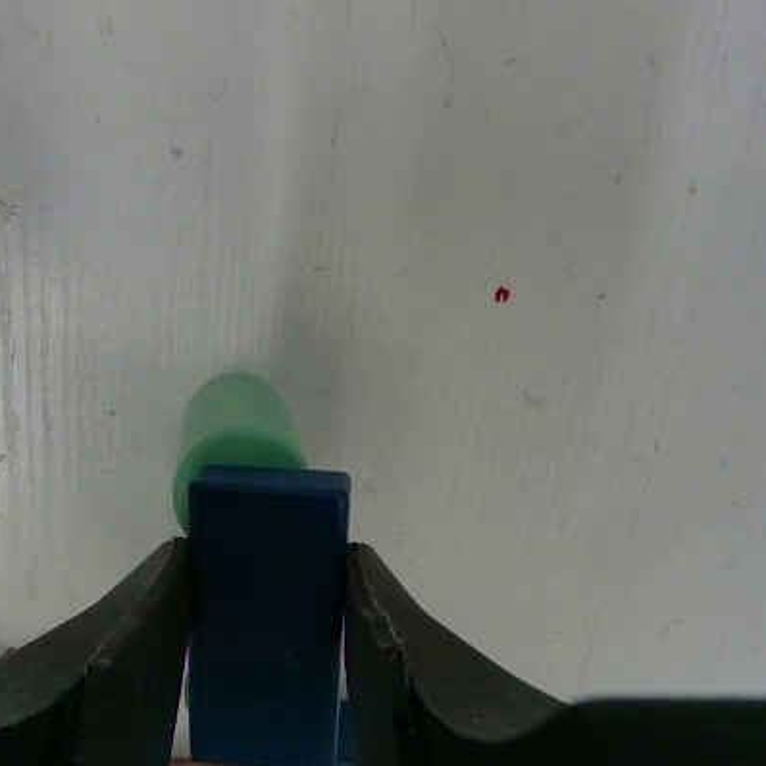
<question>How far off is the flat blue block from whoever took this picture in centimetres?</question>
<answer>Roughly 14.0 centimeters</answer>
